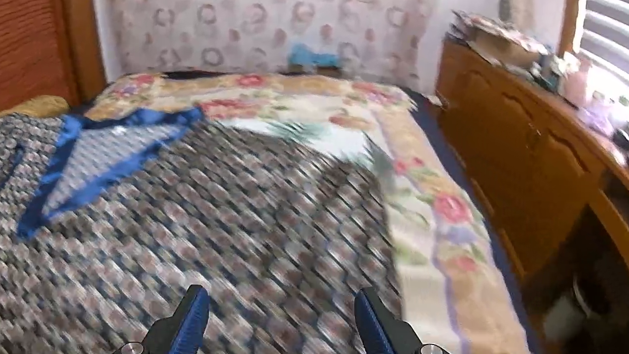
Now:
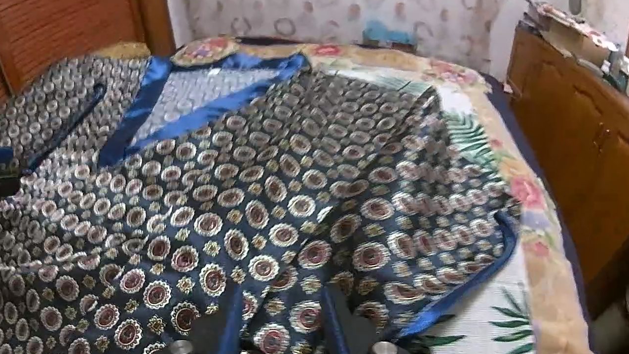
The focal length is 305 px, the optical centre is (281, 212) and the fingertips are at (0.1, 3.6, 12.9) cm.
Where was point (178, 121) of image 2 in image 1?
[82, 188]
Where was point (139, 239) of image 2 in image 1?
[51, 313]
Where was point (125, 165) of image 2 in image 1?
[36, 238]
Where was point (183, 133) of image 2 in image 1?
[84, 205]
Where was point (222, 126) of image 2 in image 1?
[118, 197]
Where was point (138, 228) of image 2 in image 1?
[50, 303]
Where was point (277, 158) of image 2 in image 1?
[157, 233]
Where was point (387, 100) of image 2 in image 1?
[273, 153]
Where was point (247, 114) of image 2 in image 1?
[140, 182]
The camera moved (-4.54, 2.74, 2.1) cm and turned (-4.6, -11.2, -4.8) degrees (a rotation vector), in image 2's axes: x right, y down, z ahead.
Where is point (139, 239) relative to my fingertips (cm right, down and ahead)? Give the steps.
Match in image 1: (51, 313)
Lens distortion: too large to triangulate
Estimated depth ≈ 17.0 cm
Right of the camera ≈ -8.6 cm
Down from the camera ≈ 1.6 cm
From the fingertips = (right, down, depth) - fingertips = (-8.6, 1.6, 17.0) - (0.1, 3.6, 12.9) = (-8.7, -2.0, 4.1) cm
Between the fingers? no
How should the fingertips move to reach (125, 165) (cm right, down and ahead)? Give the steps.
Match in image 1: (36, 238)
Lens distortion: too large to triangulate
Estimated depth ≈ 22.5 cm
Right of the camera ≈ -12.8 cm
Down from the camera ≈ -3.8 cm
From the fingertips = (right, down, depth) - fingertips = (-12.8, -3.8, 22.5) - (0.1, 3.6, 12.9) = (-12.9, -7.4, 9.6) cm
Between the fingers? no
